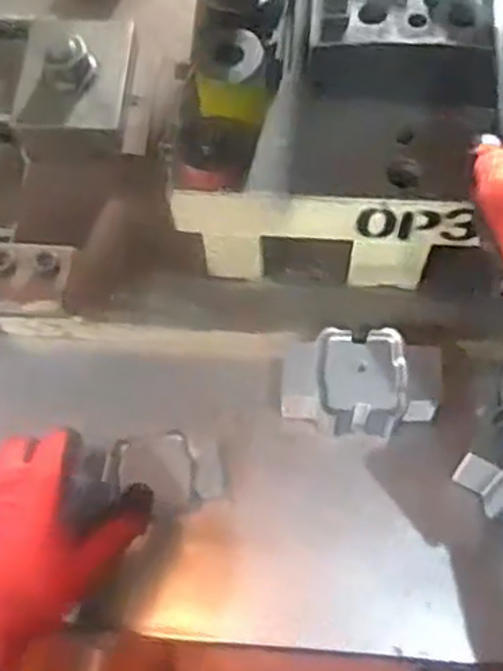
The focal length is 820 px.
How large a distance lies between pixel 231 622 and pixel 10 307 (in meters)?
0.26

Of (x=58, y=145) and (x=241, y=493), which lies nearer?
(x=241, y=493)

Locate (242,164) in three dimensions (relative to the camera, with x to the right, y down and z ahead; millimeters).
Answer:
(-5, -101, 489)

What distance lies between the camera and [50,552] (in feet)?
1.40

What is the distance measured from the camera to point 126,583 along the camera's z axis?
0.53 meters

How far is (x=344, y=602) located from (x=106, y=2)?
1.669 feet

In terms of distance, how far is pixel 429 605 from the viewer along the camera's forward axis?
1.716 feet

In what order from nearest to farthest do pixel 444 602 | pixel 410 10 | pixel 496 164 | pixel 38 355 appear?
pixel 496 164 → pixel 410 10 → pixel 444 602 → pixel 38 355

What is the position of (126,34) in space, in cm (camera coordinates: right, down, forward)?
(-9.6, -23.0, 63.2)

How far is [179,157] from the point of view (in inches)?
18.94

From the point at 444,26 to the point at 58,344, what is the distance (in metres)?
0.34

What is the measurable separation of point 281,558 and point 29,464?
0.598 feet

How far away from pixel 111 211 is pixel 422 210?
23.8cm

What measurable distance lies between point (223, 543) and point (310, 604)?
0.224 feet

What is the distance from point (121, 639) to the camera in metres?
0.51

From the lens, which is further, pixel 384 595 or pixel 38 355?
pixel 38 355

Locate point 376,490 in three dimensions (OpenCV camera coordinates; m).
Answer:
(0.083, 0.103, 0.546)

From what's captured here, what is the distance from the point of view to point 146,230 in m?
0.60

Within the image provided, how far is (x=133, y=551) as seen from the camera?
53.7 centimetres

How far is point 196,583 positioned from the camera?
53.6 cm

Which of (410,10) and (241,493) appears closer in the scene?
(410,10)

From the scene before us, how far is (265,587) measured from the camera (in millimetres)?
537

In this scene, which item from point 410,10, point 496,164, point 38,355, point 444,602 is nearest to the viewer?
point 496,164
